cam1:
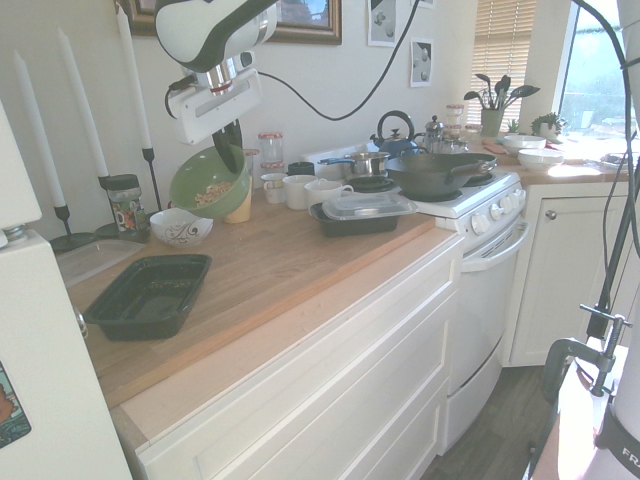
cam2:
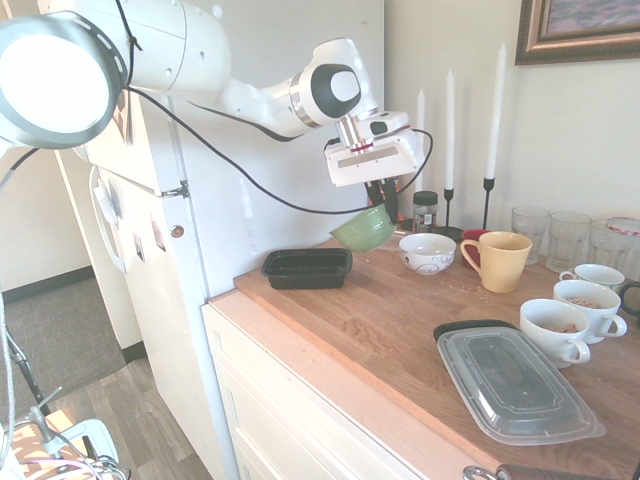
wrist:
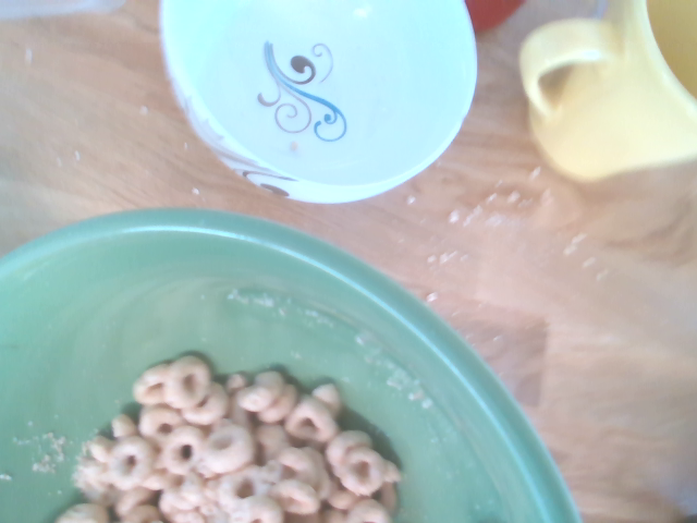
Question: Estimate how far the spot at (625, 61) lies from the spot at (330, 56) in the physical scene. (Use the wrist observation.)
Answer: 14.5 centimetres

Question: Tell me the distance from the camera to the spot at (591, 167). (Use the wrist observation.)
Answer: 36.9 centimetres

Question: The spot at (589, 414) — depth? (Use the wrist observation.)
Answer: 37.7 centimetres

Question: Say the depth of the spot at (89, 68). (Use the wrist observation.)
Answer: 32.1 centimetres

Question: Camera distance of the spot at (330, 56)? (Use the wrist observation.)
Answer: 34.8 centimetres

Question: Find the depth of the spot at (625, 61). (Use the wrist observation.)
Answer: 27.8 centimetres

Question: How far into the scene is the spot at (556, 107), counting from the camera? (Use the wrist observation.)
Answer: 34.4 centimetres

